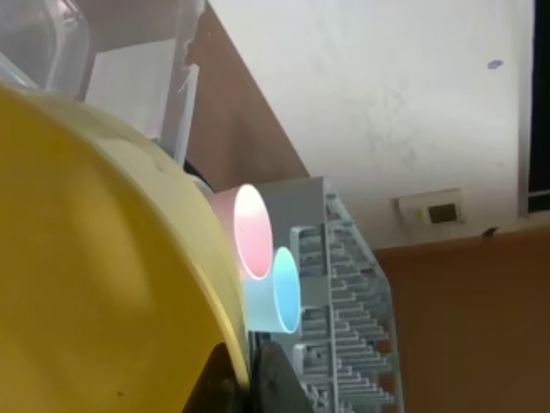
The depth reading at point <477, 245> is 50.0 in.
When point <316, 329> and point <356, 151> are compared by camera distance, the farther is point <356, 151>.
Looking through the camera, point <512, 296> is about 47.2 in away.
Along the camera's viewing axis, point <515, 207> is 45.1 in out.
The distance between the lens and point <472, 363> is 45.7 in.
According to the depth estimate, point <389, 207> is 45.1 in from the camera.
